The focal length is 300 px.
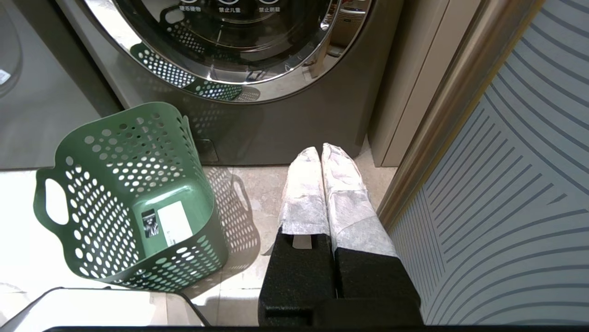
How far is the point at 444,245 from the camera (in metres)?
0.38

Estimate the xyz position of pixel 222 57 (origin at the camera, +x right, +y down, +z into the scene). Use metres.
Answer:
(-0.157, -0.235, 0.633)

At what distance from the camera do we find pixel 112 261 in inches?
25.18

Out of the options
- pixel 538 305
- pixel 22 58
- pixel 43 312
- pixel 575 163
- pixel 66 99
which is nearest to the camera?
pixel 575 163

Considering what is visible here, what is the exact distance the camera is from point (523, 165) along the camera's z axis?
0.25 m

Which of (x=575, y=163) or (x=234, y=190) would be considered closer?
(x=575, y=163)

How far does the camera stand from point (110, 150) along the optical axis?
0.74 meters

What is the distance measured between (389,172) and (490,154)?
2.192ft

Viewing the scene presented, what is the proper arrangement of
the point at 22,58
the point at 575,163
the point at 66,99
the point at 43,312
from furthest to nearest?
the point at 66,99, the point at 22,58, the point at 43,312, the point at 575,163

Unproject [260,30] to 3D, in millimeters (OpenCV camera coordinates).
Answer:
(-70, -272, 590)

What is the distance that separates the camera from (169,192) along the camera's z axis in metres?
0.90

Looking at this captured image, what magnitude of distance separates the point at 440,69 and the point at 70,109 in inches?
36.05

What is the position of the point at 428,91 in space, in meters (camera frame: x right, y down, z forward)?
(0.311, -0.176, 0.691)

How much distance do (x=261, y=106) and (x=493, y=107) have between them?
0.55 meters

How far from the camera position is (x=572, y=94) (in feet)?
0.66

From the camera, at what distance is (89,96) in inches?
29.67

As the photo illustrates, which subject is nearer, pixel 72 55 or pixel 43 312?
pixel 43 312

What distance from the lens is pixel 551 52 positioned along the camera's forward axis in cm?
21.5

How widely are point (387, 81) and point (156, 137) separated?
2.038ft

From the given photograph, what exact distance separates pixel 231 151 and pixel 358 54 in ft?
1.49

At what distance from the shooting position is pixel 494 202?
28.3cm

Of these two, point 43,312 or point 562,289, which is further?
point 43,312

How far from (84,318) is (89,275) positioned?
0.07 meters
